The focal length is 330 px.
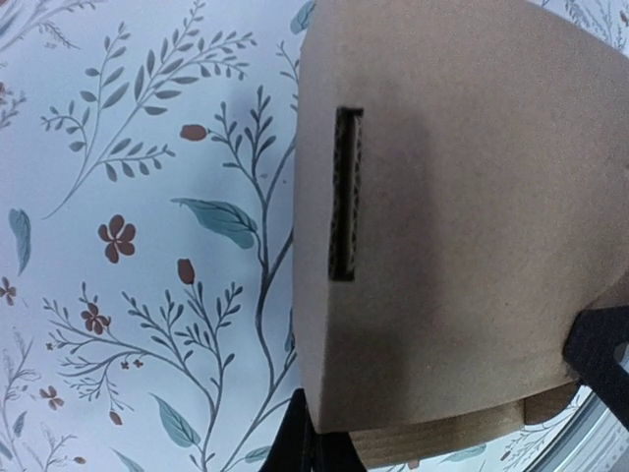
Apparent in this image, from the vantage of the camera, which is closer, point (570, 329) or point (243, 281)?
point (570, 329)

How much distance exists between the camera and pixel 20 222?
0.336 feet

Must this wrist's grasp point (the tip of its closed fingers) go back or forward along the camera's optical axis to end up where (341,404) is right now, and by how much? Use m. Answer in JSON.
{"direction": "back", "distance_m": 0.030}

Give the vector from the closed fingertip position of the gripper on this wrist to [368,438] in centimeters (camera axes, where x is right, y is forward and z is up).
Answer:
(2.0, 1.3, -2.3)

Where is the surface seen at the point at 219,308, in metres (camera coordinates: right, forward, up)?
(-0.034, 0.118, -0.028)

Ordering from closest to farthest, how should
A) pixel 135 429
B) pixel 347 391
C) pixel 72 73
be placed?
pixel 347 391 < pixel 72 73 < pixel 135 429

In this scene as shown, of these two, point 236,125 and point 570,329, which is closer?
point 570,329

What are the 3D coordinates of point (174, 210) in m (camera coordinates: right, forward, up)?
(-0.048, 0.111, 0.007)

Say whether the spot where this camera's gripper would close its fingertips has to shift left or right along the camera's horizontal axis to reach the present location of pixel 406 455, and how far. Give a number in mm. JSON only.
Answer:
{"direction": "right", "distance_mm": 36}

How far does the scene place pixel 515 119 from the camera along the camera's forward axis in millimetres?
58

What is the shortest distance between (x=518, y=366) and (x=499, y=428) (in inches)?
2.91

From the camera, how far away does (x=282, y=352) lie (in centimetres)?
12.3

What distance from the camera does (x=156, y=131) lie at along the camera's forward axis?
0.11 metres

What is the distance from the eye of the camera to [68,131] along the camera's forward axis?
101mm

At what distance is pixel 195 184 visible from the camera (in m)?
0.11

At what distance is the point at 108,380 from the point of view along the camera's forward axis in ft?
0.38

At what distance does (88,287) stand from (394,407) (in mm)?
116

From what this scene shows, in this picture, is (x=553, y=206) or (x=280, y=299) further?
(x=280, y=299)

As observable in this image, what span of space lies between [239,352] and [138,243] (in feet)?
0.18

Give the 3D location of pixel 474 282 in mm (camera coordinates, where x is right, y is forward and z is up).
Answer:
(33, 63, -11)

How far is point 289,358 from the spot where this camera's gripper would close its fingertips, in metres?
0.03

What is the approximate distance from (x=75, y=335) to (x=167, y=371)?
4.3 cm

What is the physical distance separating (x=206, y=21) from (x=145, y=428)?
0.561 ft

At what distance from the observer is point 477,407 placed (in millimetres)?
69

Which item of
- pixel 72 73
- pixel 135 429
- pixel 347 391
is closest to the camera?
pixel 347 391

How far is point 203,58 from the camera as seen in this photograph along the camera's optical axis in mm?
105

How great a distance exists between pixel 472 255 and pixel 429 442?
9.3 cm
